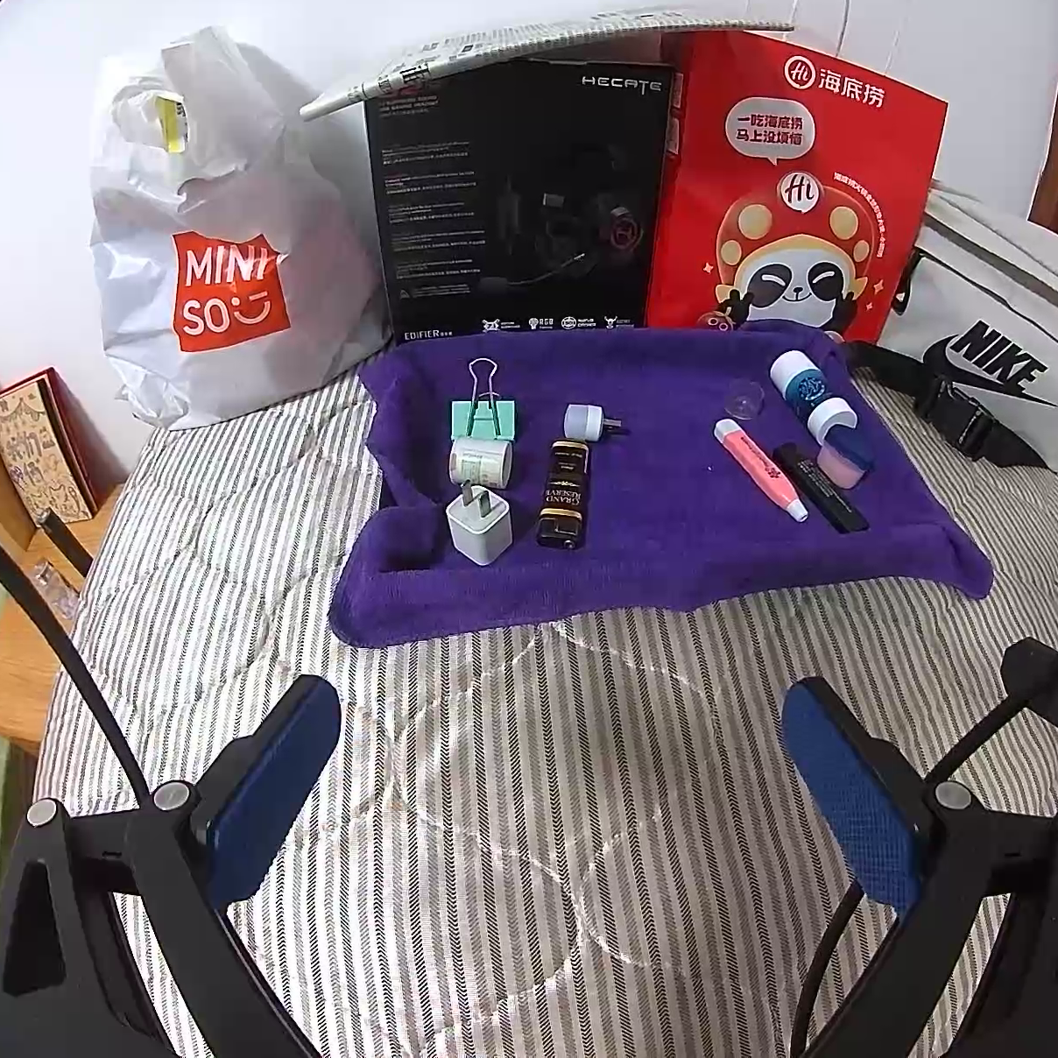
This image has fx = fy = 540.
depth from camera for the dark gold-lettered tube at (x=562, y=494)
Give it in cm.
It's about 30.4 cm away.
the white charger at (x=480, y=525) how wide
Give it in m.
Something like 0.039 m.
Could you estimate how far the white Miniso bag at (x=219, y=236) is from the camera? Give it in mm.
About 236 mm.
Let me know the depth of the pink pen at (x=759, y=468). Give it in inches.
Around 12.7 in.
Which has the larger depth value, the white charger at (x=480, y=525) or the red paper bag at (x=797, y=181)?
The more distant is the red paper bag.
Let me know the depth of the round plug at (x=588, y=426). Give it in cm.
Close to 33.2 cm.
